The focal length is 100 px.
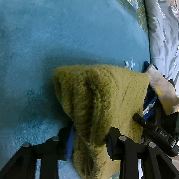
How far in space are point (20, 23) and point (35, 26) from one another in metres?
0.020

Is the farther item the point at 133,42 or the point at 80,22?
the point at 133,42

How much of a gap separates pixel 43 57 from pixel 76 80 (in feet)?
0.154

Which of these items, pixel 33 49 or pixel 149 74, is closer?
pixel 33 49

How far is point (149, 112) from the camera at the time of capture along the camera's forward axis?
311 mm

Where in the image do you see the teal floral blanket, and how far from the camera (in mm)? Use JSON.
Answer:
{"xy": [23, 47], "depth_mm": 78}

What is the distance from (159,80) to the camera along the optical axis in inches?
11.23

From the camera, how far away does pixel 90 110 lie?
9.2 centimetres

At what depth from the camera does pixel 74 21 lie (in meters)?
0.115

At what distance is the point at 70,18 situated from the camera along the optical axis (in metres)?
0.110

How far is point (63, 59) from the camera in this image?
0.369 ft

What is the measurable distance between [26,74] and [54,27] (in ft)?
0.215

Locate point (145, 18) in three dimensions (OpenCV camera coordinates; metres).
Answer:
(0.320, -0.408, 0.389)

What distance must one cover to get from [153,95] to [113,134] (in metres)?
0.290

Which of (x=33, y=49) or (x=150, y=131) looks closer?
(x=33, y=49)

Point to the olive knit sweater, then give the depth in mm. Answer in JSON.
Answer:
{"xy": [101, 96], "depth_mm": 86}

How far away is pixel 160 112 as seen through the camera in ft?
0.969

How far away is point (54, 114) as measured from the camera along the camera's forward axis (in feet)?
0.362

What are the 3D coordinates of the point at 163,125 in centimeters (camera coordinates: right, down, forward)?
(27.6, 12.8, 27.6)
